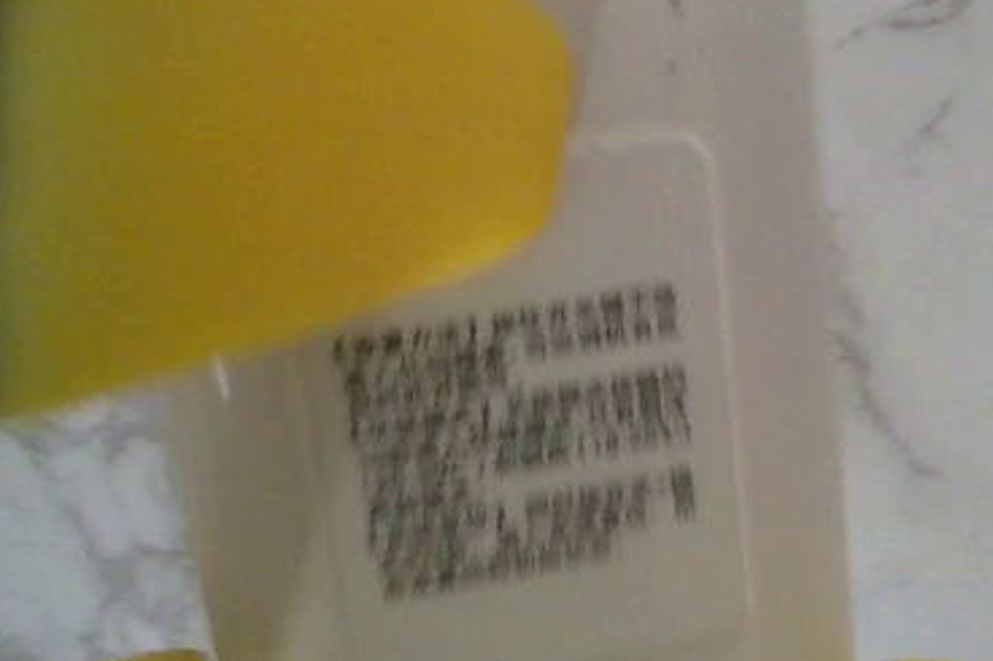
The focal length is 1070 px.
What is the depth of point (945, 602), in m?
0.17
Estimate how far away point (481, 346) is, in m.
0.08
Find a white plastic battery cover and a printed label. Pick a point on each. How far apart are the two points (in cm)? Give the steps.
White plastic battery cover: pixel (516, 522), depth ≈ 7.9 cm
Printed label: pixel (527, 433), depth ≈ 7.8 cm
Gap in the image plane ≈ 0.7 cm
Depth gap = 7.9 - 7.8 = 0.1 cm
Distance = √(gap in the image plane² + depth gap²) = √(0.7² + 0.1²) = 0.7 cm
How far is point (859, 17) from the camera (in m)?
0.18
